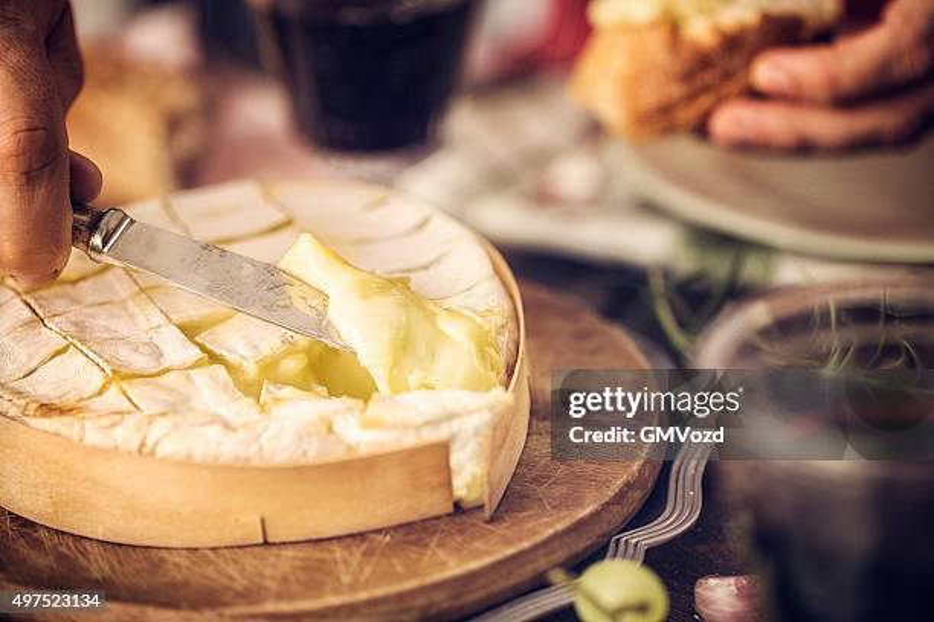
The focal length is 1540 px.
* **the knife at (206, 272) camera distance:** 435 mm
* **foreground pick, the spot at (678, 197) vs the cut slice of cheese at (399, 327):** The cut slice of cheese at (399, 327)
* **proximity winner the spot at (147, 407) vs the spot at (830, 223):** The spot at (147, 407)
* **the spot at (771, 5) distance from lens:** 559 mm
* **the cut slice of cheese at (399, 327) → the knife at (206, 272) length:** 59 mm
